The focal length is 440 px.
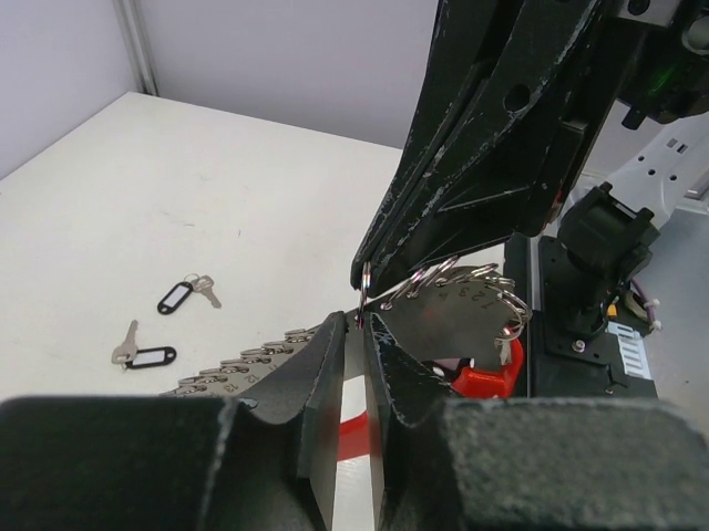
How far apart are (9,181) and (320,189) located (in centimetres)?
43.2

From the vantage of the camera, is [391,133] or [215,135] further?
[391,133]

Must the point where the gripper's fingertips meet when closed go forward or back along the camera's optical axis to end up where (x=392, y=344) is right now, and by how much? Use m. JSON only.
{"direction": "back", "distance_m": 0.035}

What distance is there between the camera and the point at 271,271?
1.735 feet

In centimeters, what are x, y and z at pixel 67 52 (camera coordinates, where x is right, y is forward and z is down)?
(-44.4, 65.8, -33.7)

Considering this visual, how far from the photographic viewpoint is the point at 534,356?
478mm

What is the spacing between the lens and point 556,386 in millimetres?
455

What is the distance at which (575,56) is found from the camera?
14.2 cm

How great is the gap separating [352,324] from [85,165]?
25.41 inches

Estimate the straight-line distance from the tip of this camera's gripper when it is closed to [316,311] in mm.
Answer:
349

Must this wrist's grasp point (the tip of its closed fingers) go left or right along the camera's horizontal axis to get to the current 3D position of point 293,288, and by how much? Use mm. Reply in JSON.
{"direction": "left", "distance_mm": 74}

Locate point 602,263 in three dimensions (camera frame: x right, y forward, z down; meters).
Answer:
(0.251, 0.441, -0.009)

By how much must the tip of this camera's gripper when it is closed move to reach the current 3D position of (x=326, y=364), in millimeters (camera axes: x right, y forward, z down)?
(-5, -50, 4)

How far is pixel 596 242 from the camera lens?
0.439m

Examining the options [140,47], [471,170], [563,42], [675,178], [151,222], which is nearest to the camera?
[563,42]

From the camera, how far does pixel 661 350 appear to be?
1.644 ft

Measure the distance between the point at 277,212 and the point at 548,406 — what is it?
0.590 m

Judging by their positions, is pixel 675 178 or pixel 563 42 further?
pixel 675 178

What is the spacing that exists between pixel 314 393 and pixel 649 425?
0.061 meters

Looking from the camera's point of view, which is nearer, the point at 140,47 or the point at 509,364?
the point at 509,364

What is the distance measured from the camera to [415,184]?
0.508ft

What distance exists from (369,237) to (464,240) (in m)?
0.047

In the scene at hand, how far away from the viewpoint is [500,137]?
145 mm

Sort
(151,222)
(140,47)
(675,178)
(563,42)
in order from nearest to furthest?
(563,42), (675,178), (151,222), (140,47)

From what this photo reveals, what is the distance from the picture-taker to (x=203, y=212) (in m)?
0.590

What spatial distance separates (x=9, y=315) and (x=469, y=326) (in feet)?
1.645

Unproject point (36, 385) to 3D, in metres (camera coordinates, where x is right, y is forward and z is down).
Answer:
(-0.303, 0.405, 0.107)
